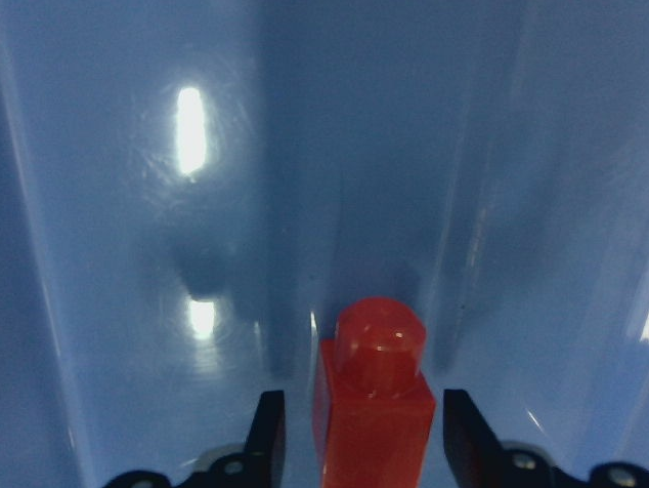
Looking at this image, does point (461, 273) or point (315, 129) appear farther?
point (461, 273)

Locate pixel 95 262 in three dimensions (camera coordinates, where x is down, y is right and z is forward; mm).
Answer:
(6, -67, 139)

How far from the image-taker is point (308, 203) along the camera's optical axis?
5.54 inches

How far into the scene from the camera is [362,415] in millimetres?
135

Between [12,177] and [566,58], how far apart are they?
154mm

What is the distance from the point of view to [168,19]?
117mm

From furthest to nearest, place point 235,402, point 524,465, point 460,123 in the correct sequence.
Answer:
1. point 235,402
2. point 460,123
3. point 524,465

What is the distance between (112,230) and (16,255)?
1.01 inches

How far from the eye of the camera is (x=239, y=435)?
17.2 centimetres

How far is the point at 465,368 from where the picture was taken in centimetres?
17.2

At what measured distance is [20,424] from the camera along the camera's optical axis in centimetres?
14.1

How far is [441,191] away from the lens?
144 millimetres

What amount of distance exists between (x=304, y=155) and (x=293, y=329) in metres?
0.06

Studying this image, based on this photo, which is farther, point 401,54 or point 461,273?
point 461,273

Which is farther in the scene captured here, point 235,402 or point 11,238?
point 235,402

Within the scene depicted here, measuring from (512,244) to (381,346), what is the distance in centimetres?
5.7

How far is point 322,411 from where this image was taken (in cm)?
14.6

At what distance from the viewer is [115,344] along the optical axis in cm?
15.1

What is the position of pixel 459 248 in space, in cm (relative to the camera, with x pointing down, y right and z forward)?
(0.1, 4.3, 15.3)

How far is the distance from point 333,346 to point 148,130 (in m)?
0.08

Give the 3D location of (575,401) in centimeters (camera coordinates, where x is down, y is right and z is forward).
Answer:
(6.1, 9.8, 18.5)

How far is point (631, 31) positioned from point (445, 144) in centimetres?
5.9

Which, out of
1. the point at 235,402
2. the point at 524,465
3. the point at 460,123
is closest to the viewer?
the point at 524,465
